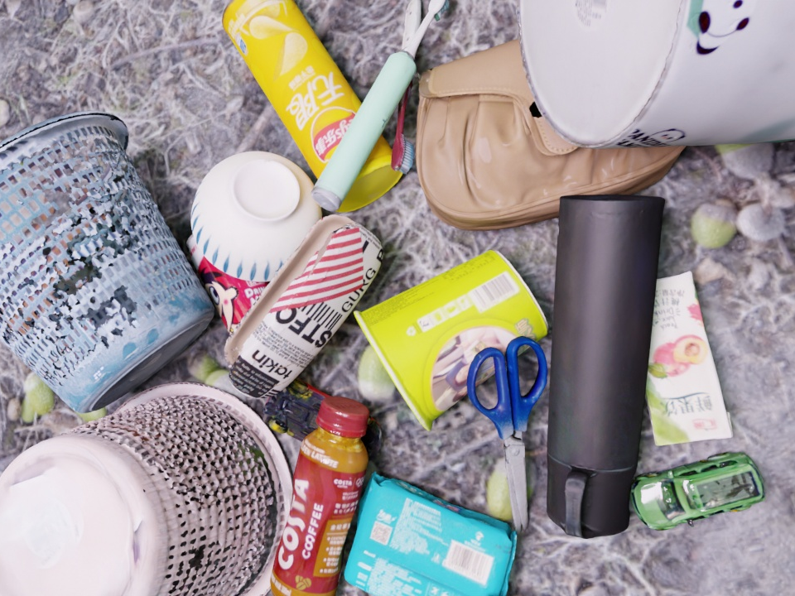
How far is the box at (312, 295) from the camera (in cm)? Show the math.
Edges: (365, 228), (238, 389)
Real size parallel to the image plane ≈ 16.7 cm
Size in pixels = √((365 − 238)² + (389 − 228)²) = 205 px
Focal length ≈ 760 px
Distance = focal length × real size / size in pixels = 760 × 16.7 / 205 = 61.9 cm
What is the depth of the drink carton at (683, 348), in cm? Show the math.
Edges: (661, 278), (694, 441)
Real size parallel to the image plane ≈ 12.5 cm
Size in pixels = √((694 − 661)² + (441 − 278)²) = 166 px
Distance = focal length × real size / size in pixels = 760 × 12.5 / 166 = 57.2 cm
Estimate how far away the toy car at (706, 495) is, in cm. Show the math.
Edges: (634, 508), (759, 474)
Real size parallel to the image plane ≈ 9.6 cm
Size in pixels = √((759 − 634)² + (508 − 474)²) = 130 px
Distance = focal length × real size / size in pixels = 760 × 9.6 / 130 = 56.1 cm
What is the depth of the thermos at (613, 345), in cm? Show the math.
Edges: (611, 195), (591, 538)
Real size parallel to the image plane ≈ 24.4 cm
Size in pixels = √((611 − 591)² + (538 − 195)²) = 344 px
Distance = focal length × real size / size in pixels = 760 × 24.4 / 344 = 53.9 cm
